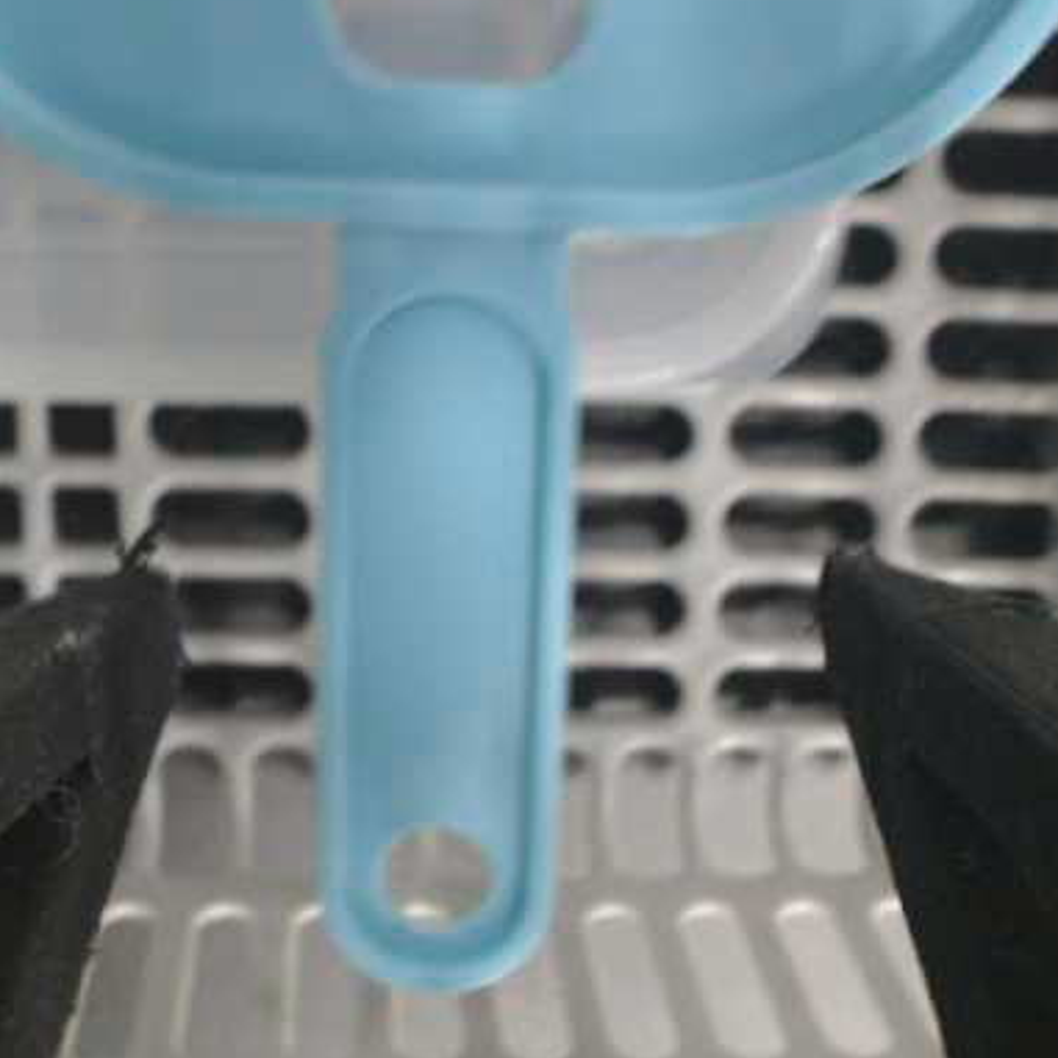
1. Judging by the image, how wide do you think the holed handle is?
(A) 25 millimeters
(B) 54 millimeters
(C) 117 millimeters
(A)
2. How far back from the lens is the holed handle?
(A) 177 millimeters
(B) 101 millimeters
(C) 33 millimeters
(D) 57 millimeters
(A)
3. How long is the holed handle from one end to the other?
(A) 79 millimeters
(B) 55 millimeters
(A)
